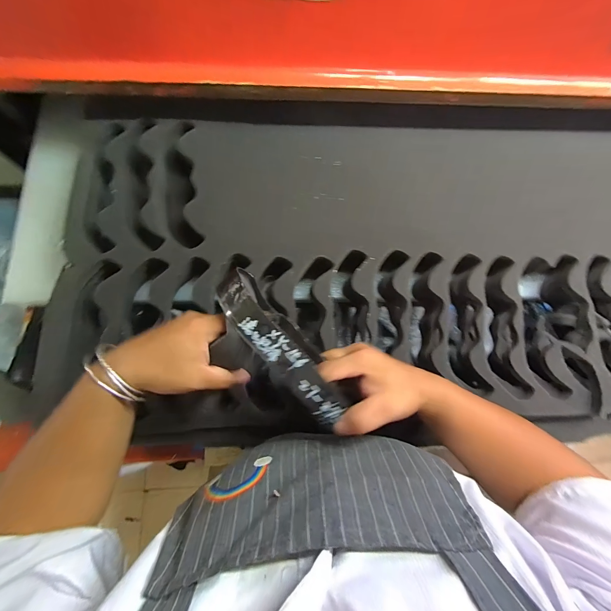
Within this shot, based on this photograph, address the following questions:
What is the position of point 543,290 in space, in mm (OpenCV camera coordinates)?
(420, -26, 512)

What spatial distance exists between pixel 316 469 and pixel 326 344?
0.588 feet

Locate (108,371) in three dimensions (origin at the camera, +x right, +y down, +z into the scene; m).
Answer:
(-0.173, 0.058, 0.255)

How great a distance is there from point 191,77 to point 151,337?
0.585 meters

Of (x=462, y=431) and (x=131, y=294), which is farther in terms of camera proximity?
(x=131, y=294)

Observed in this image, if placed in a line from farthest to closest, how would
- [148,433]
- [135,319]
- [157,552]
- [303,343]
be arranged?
[135,319]
[148,433]
[303,343]
[157,552]

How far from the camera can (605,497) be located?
24.1 centimetres

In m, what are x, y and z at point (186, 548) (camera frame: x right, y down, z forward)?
(-0.085, 0.173, 0.206)

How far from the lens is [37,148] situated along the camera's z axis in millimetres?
500

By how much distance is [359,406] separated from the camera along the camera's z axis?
10.40 inches

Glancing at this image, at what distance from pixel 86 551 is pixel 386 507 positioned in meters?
0.244

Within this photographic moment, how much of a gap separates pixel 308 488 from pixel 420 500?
8.4 centimetres

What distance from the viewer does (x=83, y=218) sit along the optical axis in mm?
431

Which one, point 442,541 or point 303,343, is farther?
point 303,343

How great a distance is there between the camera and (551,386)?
16.86 inches

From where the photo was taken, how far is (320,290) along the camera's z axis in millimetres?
423

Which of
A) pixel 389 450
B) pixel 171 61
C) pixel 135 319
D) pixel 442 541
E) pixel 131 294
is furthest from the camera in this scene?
pixel 171 61

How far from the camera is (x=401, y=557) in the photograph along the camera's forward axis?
18.1 centimetres

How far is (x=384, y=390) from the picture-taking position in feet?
0.872

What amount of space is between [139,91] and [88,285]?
0.288 meters

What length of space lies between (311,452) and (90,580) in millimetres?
190

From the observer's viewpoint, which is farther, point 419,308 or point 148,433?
point 419,308

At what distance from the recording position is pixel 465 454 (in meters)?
0.302
